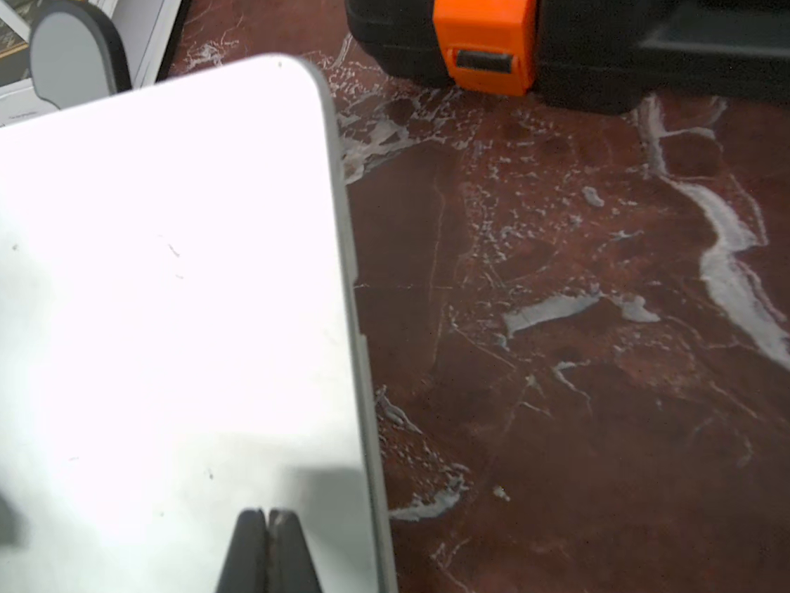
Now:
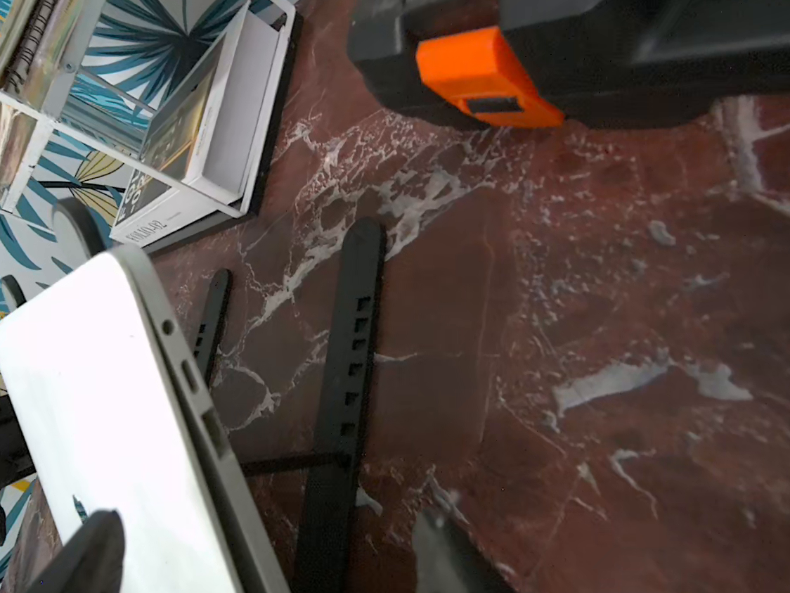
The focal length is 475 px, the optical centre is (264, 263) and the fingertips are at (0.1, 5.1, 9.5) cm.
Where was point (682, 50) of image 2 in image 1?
[680, 44]
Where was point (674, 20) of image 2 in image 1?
[679, 18]
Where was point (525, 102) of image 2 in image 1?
[517, 63]
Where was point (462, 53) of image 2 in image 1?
out of view
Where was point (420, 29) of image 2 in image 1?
out of view
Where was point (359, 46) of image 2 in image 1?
out of view
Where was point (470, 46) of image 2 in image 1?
out of view
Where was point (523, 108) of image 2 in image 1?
[510, 70]
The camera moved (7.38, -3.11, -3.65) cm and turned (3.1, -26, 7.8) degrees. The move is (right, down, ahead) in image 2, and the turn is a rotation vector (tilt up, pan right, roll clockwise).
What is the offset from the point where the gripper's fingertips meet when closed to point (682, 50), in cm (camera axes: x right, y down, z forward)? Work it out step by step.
Match in image 1: (680, 44)
Lens distortion: small
With the camera's turn undone = (680, 44) rotated by (-3.1, 26, -7.8) degrees = (1259, -215)
Shift in x = 1259 − 682 = 577 px
Pixels from centre = 1259 − 264 = 995 px
Depth = (focal length × move right − pixels from centre × move ahead) / shift = (475 × 7.38 − 995 × (-3.65)) / 577 = (3505.5 − (-3631.75)) / 577 = 7137.25 / 577 = 12.4 cm
Right of the camera ≈ 11.0 cm
Down from the camera ≈ -5.2 cm
Offset = (right, down, depth) − fingertips = (11.0, -5.2, 12.4) − (0.1, 5.1, 9.5) = (10.9, -10.3, 2.9) cm
Would the fingertips close on that exact spot? no
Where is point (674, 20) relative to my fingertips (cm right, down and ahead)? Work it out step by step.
Match in image 1: (679, 18)
Lens distortion: small
With the camera's turn undone = (679, 18) rotated by (-3.1, 26, -7.8) degrees = (1242, -256)
Shift in x = 1242 − 674 = 568 px
Pixels from centre = 1242 − 264 = 978 px
Depth = (focal length × move right − pixels from centre × move ahead) / shift = (475 × 7.38 − 978 × (-3.65)) / 568 = (3505.5 − (-3569.7)) / 568 = 7075.2 / 568 = 12.5 cm
Right of the camera ≈ 10.8 cm
Down from the camera ≈ -6.0 cm
Offset = (right, down, depth) − fingertips = (10.8, -6.0, 12.5) − (0.1, 5.1, 9.5) = (10.7, -11.1, 3.0) cm
Would the fingertips close on that exact spot? no
